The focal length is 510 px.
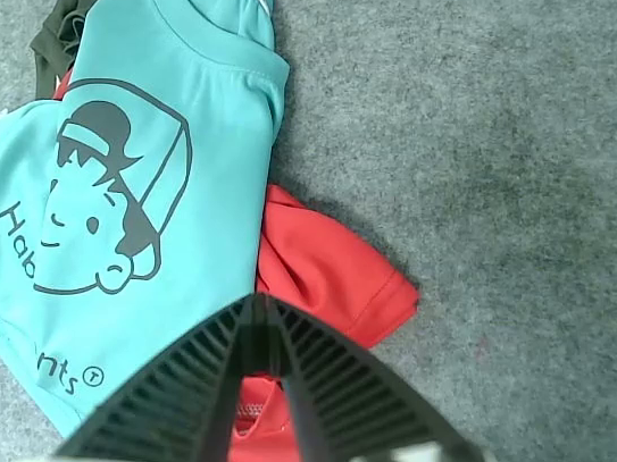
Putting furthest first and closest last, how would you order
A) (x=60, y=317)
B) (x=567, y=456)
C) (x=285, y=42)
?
(x=285, y=42) > (x=60, y=317) > (x=567, y=456)

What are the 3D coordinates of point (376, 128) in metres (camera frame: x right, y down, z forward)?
(0.041, -0.062, 0.308)

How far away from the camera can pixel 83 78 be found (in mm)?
308

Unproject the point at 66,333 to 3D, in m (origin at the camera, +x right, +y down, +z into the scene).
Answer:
(-0.135, 0.057, 0.285)

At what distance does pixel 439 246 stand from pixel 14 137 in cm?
26.6

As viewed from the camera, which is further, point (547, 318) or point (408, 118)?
point (408, 118)

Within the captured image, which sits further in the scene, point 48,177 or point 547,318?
point 48,177

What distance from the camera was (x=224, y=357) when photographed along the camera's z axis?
10.8cm

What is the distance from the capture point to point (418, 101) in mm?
306

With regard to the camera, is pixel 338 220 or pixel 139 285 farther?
pixel 338 220

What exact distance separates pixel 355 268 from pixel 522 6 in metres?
0.187

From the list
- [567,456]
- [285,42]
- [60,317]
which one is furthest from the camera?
[285,42]

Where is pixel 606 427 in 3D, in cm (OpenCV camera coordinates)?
(14.9, 9.8, 26.3)

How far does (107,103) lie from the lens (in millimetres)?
307

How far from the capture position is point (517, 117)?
29.5 cm

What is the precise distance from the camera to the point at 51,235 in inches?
11.60

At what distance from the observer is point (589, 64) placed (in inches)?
11.53

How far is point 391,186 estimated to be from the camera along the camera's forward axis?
30.1 cm

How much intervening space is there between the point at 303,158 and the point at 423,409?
23.5cm

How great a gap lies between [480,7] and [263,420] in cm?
26.6

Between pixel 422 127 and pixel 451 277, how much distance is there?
0.089 m

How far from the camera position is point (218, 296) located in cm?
26.2

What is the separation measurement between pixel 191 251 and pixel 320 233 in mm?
69
